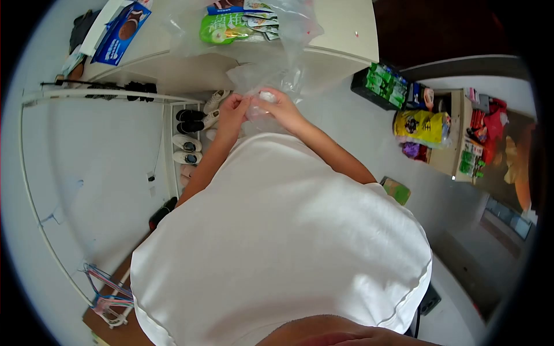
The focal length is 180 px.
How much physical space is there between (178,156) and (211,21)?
124.1 centimetres

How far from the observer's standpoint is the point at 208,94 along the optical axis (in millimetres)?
1273

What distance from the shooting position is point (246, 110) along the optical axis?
0.414 meters

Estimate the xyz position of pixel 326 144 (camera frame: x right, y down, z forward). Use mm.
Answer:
(132, -59, 405)

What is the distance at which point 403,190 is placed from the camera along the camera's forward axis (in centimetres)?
142.7

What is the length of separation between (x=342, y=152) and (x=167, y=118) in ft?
5.050

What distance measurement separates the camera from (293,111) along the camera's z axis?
1.378ft

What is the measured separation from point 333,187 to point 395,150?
1.621 meters

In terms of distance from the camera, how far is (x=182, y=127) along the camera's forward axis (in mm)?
1283

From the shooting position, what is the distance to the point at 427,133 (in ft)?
3.150

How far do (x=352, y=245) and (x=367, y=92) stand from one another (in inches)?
57.56

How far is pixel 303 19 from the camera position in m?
0.254

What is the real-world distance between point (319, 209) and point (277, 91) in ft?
1.041

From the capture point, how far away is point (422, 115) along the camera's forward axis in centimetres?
99.8

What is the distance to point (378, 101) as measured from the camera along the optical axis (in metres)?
1.270

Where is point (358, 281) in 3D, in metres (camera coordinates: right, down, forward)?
(0.094, 0.120, 0.145)

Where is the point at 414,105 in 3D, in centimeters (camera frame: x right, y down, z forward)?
(123.3, -55.0, 107.7)

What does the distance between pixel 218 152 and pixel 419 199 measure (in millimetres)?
2022
